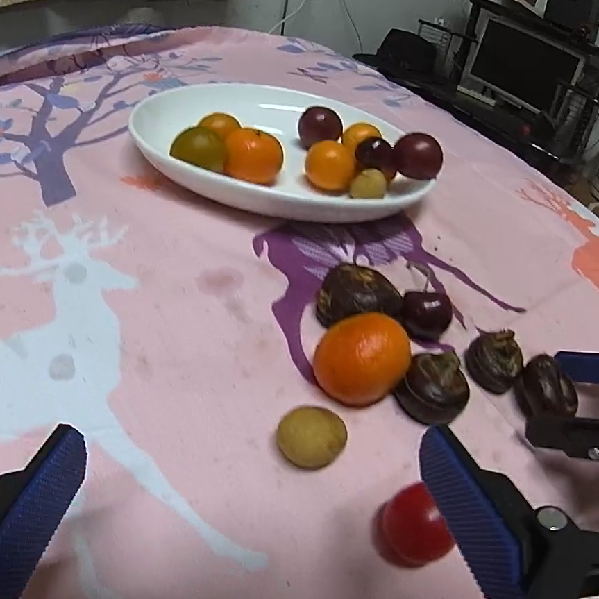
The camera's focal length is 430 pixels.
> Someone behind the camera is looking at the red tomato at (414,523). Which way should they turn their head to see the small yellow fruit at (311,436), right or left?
left
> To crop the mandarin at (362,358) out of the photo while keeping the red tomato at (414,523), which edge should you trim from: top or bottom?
top
